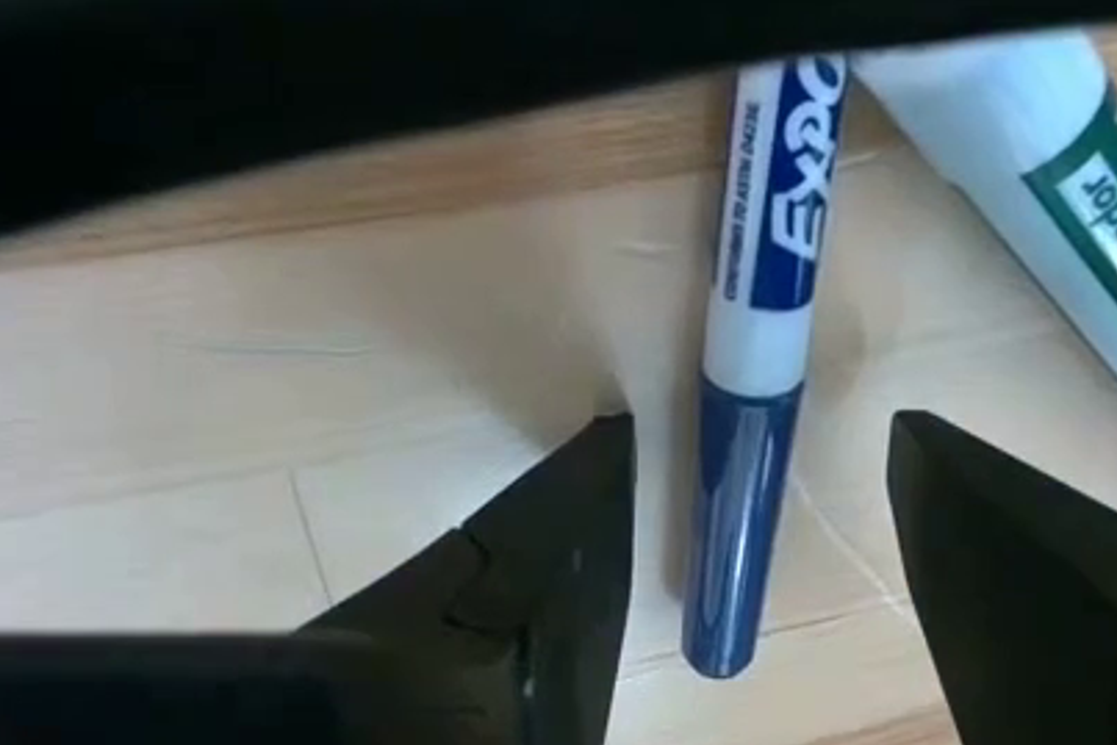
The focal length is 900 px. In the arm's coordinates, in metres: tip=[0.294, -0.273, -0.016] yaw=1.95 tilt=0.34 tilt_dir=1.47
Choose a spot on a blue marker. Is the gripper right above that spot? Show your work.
Blue marker: pixel (749, 350)
Spot straight below the gripper: (770, 458)
Offset right in the image ~ -0.006 m
Offset up in the image ~ 0.022 m
Image right, in the arm's axes = (cos(yaw), sin(yaw)) = (cos(1.95), sin(1.95)) = (-0.370, 0.929)
Image up, in the arm's axes = (-sin(yaw), cos(yaw)) = (-0.929, -0.370)
Move = offset right * image right + offset up * image up = -0.006 * (-0.370, 0.929) + 0.022 * (-0.929, -0.370) = (-0.018, -0.014) m
Goal = tip + move = (0.294, -0.273) + (-0.018, -0.014) = (0.276, -0.287) m
Distance to move = sqrt((-0.018)**2 + (-0.014)**2) = 0.023 m
Lined up (within 0.02 m)? 0.023 >= 0.02, so no
